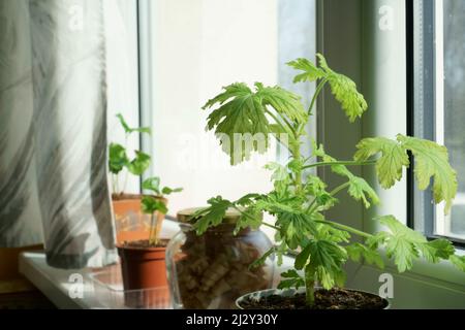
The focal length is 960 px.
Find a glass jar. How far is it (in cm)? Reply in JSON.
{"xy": [216, 264], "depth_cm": 125.3}
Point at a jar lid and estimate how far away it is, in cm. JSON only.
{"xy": [192, 210], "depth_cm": 132.9}
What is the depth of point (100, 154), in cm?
169.7
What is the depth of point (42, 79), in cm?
172.2
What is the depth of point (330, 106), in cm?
130.5
